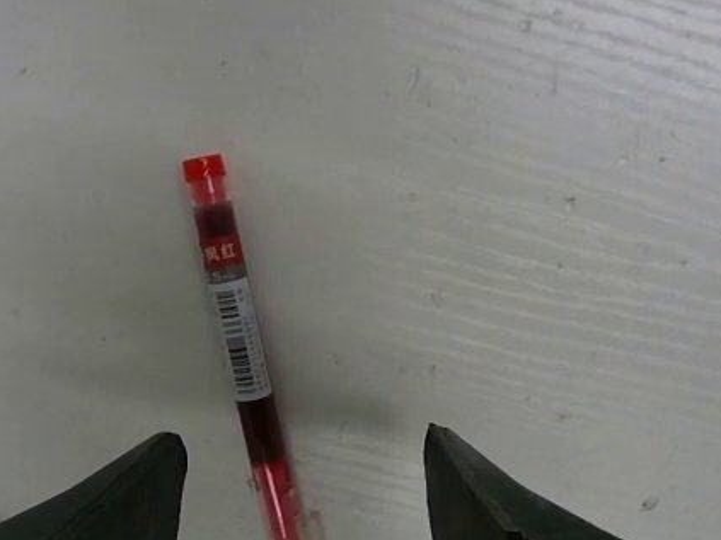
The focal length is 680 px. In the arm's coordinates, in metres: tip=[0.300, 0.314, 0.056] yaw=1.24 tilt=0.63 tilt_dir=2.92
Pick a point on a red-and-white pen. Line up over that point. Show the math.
Red-and-white pen: pixel (248, 406)
Where the gripper would land: (314, 410)
Offset right in the picture ≈ -0.016 m
Offset up in the picture ≈ 0.003 m
Picture right, in the arm's axes = (cos(yaw), sin(yaw)) = (cos(1.24), sin(1.24)) = (0.325, 0.946)
Picture up, in the arm's axes = (-sin(yaw), cos(yaw)) = (-0.946, 0.325)
Move = offset right × picture right + offset up × picture up = -0.016 × (0.325, 0.946) + 0.003 × (-0.946, 0.325) = (-0.008, -0.014) m
Goal = tip + move = (0.300, 0.314) + (-0.008, -0.014) = (0.292, 0.300) m
Distance to move = √((-0.008)² + (-0.014)²) = 0.016 m
Lined up before moving (within 0.02 m)? 0.016 < 0.02, so yes
